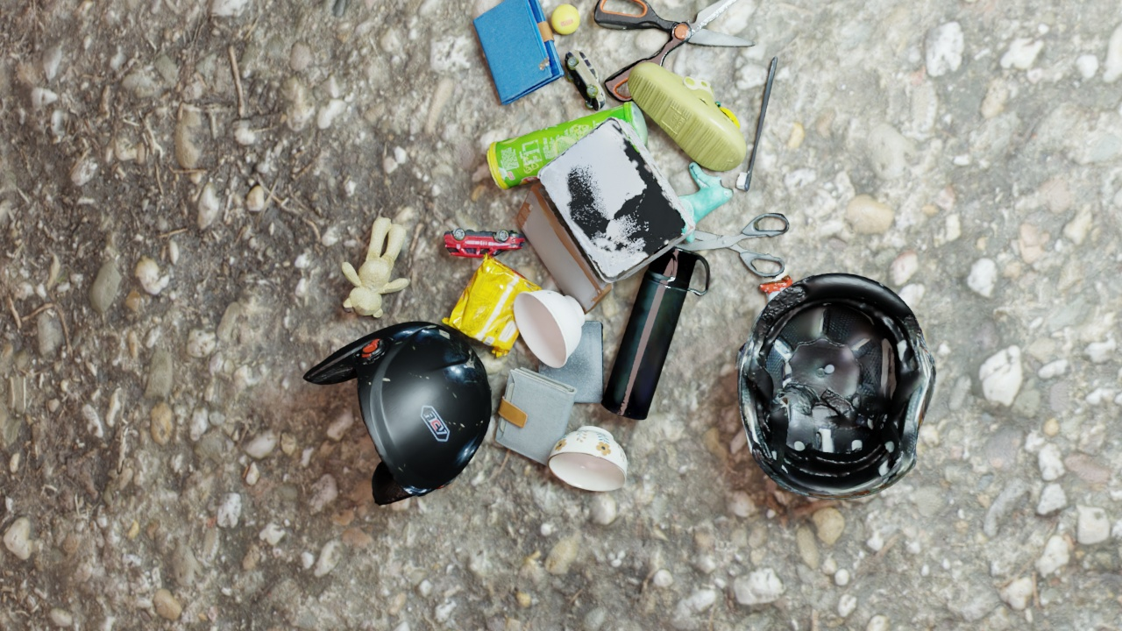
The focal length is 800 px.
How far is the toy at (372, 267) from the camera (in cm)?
123.6
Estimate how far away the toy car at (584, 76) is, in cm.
112.8
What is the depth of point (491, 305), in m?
1.157
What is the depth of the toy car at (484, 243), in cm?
118.4
